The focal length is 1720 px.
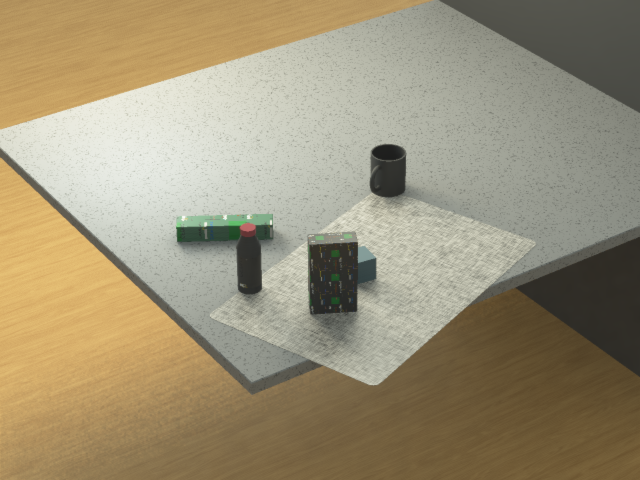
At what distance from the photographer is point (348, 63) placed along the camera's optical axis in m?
4.23

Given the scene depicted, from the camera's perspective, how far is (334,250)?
3240 mm

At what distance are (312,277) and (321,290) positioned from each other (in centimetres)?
3.5

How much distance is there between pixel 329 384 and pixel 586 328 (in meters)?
0.69

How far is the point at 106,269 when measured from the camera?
4744 millimetres

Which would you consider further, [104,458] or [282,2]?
[282,2]

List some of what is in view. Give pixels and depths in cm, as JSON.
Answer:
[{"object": "mug", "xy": [388, 170], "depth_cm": 364.8}, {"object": "box", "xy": [333, 273], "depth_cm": 326.7}]

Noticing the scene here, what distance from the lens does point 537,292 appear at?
457.2 cm

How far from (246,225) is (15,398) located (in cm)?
118.9

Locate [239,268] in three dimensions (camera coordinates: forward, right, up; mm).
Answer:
(3351, -157, -56)

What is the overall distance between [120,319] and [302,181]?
3.255ft

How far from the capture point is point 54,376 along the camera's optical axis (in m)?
4.33

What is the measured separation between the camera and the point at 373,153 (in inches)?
145.18

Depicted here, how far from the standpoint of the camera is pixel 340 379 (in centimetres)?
431.1

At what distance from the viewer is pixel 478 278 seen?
134.49 inches

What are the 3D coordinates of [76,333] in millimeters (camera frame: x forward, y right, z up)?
(4487, -635, -244)

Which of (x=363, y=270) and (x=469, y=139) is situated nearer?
(x=363, y=270)

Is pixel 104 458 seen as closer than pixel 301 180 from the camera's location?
No
